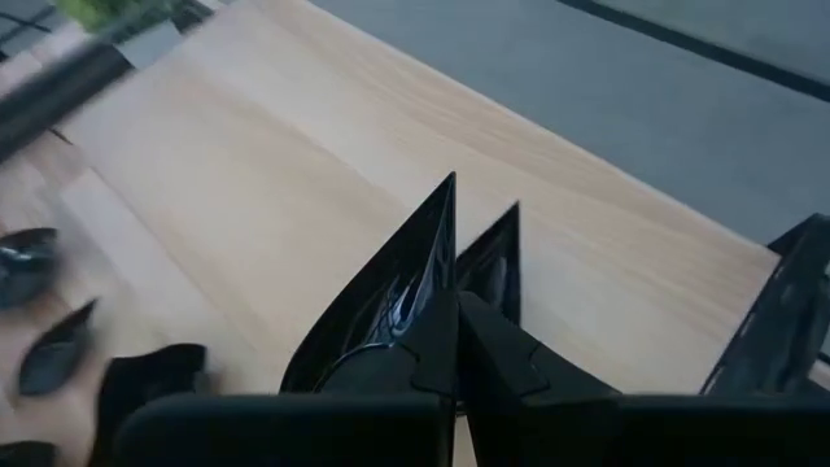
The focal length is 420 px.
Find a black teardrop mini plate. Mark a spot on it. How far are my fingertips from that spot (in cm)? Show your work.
Where the fingertips would meet: at (455, 307), depth: about 10.9 cm
Black teardrop mini plate: at (56, 354), depth: about 36.6 cm
Forward = object depth - fingertip depth = 36.6 - 10.9 = 25.7 cm
Right of the fingertips: about -32.7 cm
Down from the fingertips: about 8.7 cm
Straight-line distance = sqrt(forward^2 + right^2 + down^2) = sqrt(25.7^2 + (-32.7)^2 + 8.7^2) = 42.5 cm
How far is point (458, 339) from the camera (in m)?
0.08
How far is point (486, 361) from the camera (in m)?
0.07
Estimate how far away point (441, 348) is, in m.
0.07
